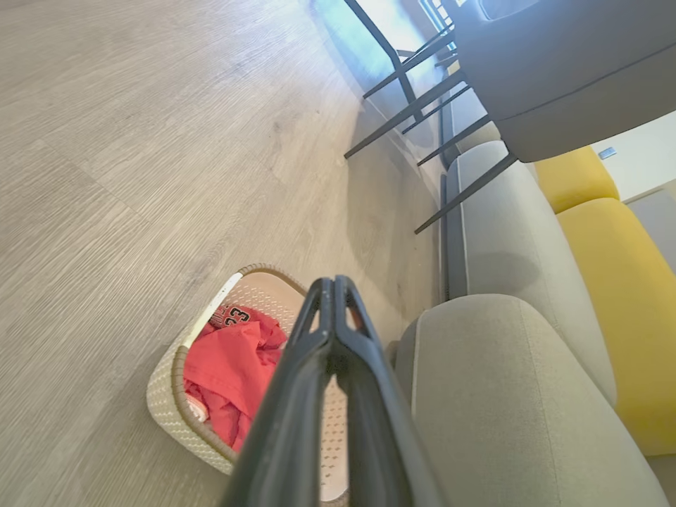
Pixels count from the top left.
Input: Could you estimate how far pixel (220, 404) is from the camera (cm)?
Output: 44.2 centimetres.
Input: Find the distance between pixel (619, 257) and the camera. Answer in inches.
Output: 63.1 inches.
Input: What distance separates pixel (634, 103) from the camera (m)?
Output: 0.792 metres.
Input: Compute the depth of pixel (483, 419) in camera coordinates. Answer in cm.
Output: 55.9 centimetres.
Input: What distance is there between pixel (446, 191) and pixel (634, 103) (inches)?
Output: 35.8 inches.
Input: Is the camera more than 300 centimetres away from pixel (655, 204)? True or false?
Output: False.
